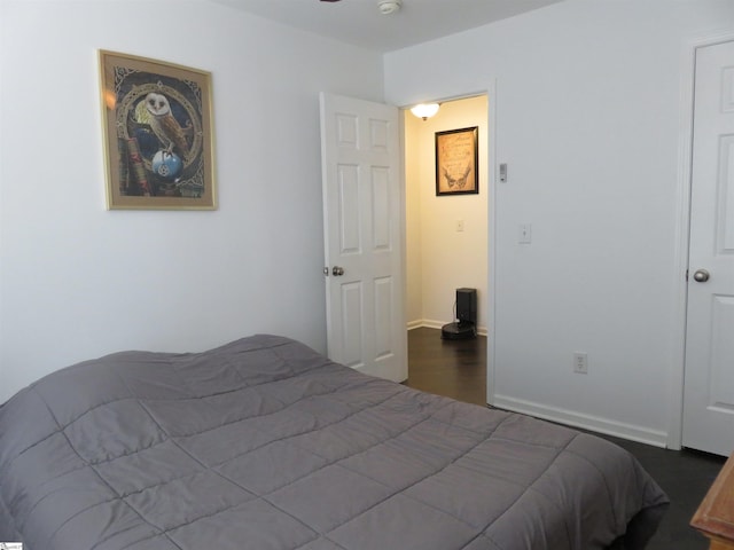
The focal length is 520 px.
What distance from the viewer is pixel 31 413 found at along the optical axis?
73.9 inches

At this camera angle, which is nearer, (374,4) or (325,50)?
(374,4)

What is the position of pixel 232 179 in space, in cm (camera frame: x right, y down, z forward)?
(-77, -55, 295)

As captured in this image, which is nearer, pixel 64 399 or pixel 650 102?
pixel 64 399

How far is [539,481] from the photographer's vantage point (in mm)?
1448

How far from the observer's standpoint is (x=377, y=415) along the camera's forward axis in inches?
78.2

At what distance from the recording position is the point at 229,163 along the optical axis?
2.93 meters

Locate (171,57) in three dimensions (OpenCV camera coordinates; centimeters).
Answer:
(-100, -112, 265)

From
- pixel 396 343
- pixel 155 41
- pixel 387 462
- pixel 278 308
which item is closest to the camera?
pixel 387 462

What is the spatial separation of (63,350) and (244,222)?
1147mm

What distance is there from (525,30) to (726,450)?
2.55m

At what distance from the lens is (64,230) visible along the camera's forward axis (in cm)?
233

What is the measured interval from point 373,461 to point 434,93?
106 inches

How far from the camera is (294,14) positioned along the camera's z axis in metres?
2.99

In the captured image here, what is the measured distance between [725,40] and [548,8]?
3.06 feet

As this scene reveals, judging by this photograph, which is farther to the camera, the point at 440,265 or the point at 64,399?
the point at 440,265

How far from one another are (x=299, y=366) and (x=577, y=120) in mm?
2066

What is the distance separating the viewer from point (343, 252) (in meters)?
3.43

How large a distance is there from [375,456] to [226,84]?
2222mm

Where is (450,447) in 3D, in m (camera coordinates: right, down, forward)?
(0.27, 0.57, 1.69)

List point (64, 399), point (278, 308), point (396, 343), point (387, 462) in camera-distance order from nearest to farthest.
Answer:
point (387, 462) → point (64, 399) → point (278, 308) → point (396, 343)

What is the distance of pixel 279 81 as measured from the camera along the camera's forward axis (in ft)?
10.3

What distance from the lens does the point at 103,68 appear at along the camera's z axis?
2.40 meters
